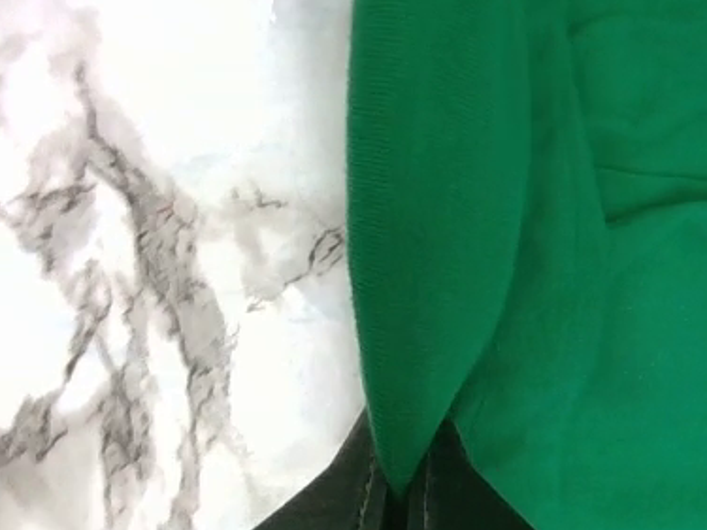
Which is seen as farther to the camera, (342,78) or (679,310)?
(342,78)

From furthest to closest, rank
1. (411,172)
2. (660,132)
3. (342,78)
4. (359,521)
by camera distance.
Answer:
(342,78) > (660,132) > (411,172) > (359,521)

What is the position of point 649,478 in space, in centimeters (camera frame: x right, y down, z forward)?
(7.7, 5.5, 18.1)

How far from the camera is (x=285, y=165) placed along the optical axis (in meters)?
0.204

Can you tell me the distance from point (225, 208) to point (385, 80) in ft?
0.328

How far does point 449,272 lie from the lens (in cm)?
12.0

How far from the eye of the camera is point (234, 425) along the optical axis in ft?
0.690

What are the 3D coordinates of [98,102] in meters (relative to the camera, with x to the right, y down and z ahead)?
(-0.067, -0.042, 0.208)

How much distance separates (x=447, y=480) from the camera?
10.0 centimetres

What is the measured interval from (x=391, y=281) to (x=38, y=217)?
13.4 centimetres

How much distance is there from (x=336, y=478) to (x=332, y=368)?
0.103m

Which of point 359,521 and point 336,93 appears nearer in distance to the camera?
point 359,521

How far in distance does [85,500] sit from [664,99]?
7.57 inches

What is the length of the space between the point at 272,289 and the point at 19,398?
3.11 inches

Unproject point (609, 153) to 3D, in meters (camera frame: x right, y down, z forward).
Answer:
(0.064, -0.028, 0.180)

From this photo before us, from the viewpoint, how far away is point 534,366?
0.173 meters

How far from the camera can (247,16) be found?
0.202 m

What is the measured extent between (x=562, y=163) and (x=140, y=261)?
116mm

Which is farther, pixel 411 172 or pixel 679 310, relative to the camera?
pixel 679 310

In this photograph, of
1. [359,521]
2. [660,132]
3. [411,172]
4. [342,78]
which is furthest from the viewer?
[342,78]

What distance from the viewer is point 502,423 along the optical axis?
0.174 m

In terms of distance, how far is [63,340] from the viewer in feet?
0.704

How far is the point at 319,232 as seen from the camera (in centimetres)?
20.4
